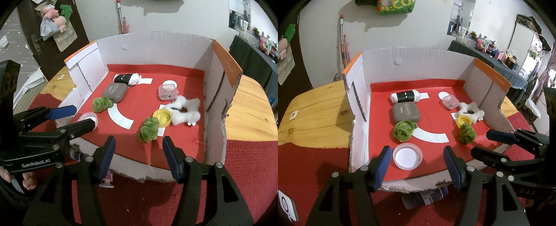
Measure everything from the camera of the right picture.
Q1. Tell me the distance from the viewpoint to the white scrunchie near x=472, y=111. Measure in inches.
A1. 8.9 in

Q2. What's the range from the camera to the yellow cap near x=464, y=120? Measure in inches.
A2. 8.1 in

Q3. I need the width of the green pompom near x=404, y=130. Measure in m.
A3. 0.031 m

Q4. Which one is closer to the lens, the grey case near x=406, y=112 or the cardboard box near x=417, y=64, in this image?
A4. the grey case

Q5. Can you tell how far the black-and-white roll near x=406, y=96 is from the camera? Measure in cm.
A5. 21.0 cm

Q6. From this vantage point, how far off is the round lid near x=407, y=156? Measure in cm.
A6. 15.0 cm

